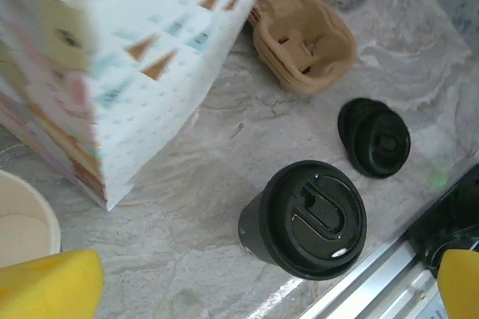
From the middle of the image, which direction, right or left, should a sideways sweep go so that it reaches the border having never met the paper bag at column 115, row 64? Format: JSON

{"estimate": "right"}

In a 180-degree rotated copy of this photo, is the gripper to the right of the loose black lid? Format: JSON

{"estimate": "yes"}

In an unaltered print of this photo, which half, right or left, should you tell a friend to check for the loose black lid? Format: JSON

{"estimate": "right"}

